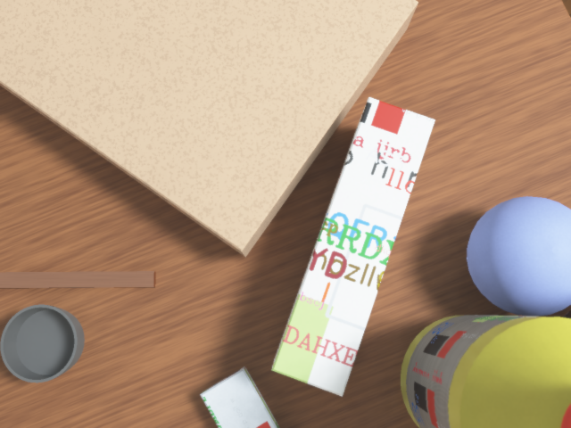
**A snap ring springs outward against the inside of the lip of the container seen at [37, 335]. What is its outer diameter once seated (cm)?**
3.5 centimeters

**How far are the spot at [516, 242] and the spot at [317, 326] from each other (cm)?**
9.5 centimeters

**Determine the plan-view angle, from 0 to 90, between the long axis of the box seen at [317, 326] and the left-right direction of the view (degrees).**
70°

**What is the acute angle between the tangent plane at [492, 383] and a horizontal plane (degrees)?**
56°

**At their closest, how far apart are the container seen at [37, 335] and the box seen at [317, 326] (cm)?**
9.5 centimeters

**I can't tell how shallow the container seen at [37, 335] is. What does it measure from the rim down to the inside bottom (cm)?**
1.2 centimeters

